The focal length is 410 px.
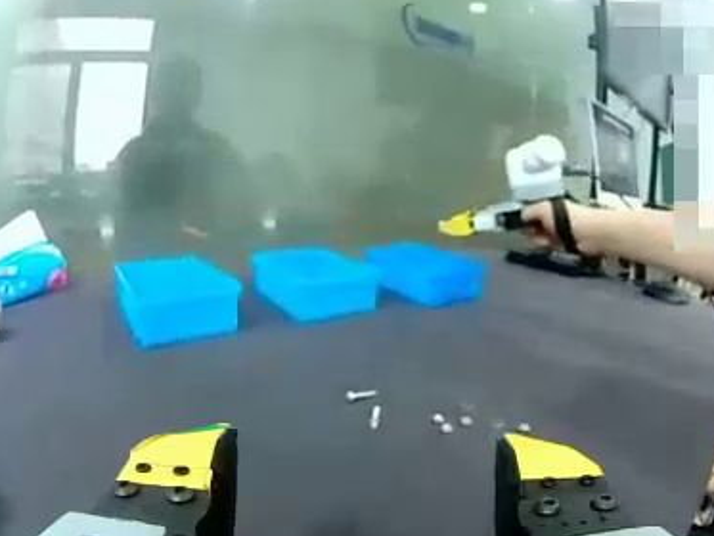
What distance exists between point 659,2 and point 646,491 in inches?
56.41

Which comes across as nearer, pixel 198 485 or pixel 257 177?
pixel 198 485

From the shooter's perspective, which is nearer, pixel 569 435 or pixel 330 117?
pixel 569 435

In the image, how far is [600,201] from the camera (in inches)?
31.09

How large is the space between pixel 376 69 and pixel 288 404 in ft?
2.280

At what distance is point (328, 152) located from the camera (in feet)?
2.463

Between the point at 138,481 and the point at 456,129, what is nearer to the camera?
the point at 138,481

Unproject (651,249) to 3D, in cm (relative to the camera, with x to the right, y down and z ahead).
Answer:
(31.3, -1.9, 35.0)

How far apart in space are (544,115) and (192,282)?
1117mm

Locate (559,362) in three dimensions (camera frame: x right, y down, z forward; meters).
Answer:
(0.210, 0.099, 0.377)

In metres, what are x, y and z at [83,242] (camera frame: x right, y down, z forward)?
(-0.440, -0.041, 0.544)

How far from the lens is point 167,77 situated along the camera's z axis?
55.4 centimetres

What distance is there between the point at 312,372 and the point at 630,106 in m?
0.996

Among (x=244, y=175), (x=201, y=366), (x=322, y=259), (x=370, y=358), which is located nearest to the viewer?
(x=201, y=366)

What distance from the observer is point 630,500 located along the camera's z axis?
17.6 cm

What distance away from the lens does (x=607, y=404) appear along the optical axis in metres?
0.291

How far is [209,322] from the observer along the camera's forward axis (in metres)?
0.394

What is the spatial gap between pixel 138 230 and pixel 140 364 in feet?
1.141

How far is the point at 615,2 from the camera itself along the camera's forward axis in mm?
637

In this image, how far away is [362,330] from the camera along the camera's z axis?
0.448 m

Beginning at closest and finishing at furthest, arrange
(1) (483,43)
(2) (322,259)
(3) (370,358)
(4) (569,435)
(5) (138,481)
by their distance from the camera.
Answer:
(5) (138,481), (4) (569,435), (3) (370,358), (2) (322,259), (1) (483,43)

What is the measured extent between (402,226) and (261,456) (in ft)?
2.343

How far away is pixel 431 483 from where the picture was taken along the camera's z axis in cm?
21.4
